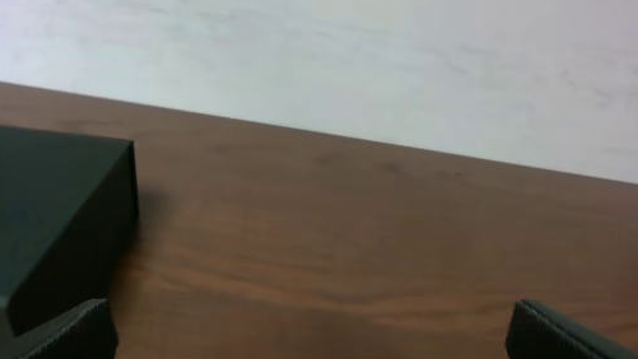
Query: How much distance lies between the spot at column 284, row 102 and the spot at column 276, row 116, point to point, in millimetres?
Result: about 25 mm
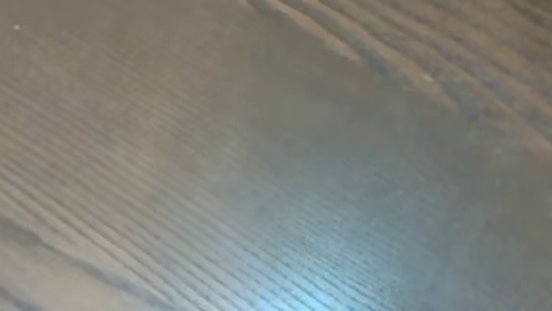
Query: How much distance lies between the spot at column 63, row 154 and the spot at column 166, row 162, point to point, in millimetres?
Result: about 72 mm
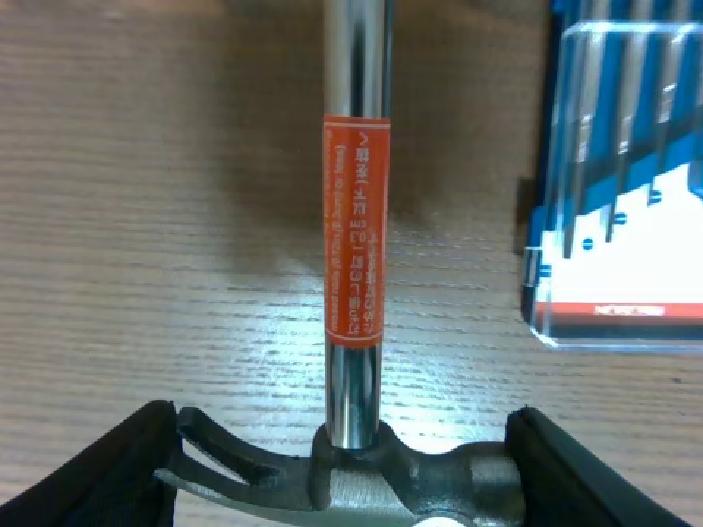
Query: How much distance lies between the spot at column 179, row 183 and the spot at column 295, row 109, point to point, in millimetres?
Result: about 41 mm
